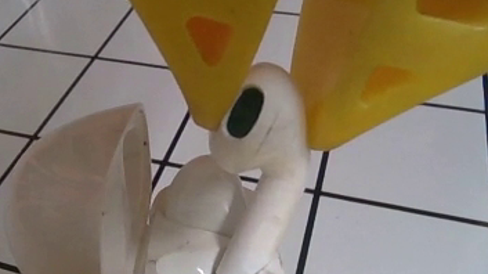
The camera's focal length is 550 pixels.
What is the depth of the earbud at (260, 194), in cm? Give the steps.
Physical span ≈ 2.7 cm
Edges: (257, 65), (263, 267)
Span in pixels = sqrt((263 - 257)^2 + (267 - 65)^2) = 202 px
Distance = focal length * physical span / span in pixels = 550 * 2.7 / 202 = 7.4 cm
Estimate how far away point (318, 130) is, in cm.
7.2
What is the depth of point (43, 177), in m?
0.07
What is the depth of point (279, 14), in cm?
48.3
